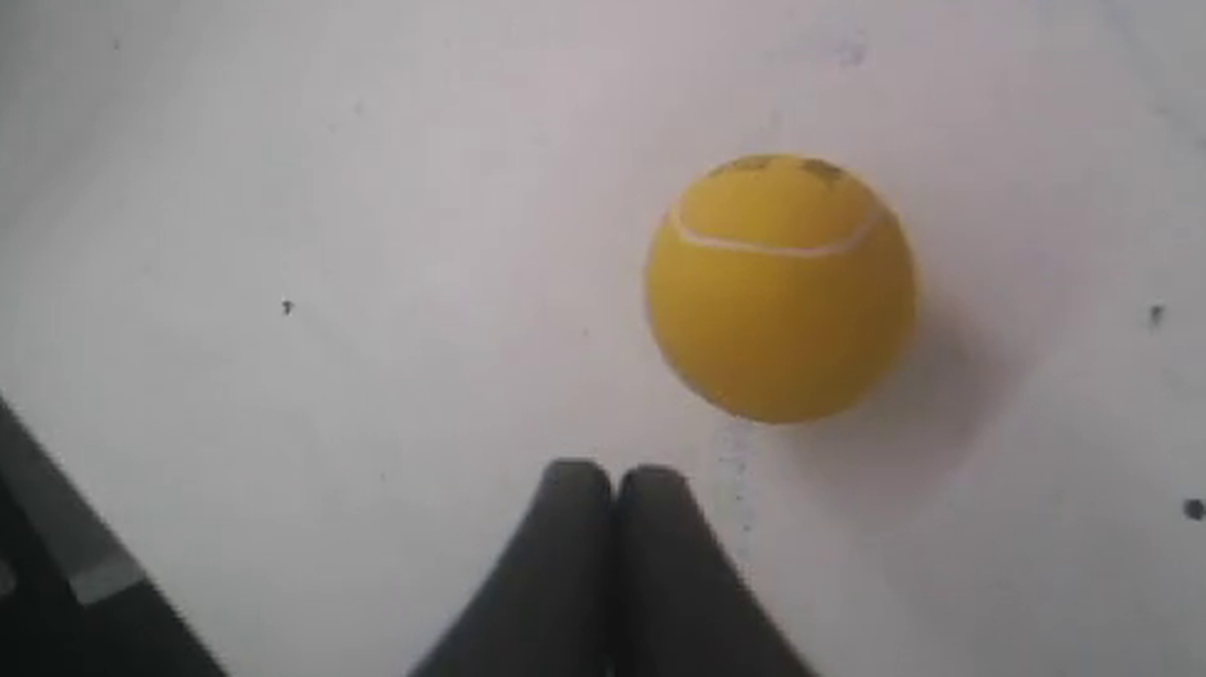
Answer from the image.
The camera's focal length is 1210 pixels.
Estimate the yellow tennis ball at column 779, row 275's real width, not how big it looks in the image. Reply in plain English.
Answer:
From the image, the width of the yellow tennis ball at column 779, row 275 is estimated at 5.5 centimeters.
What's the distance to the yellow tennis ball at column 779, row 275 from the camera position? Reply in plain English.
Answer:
The yellow tennis ball at column 779, row 275 is at a depth of 23.8 centimeters.
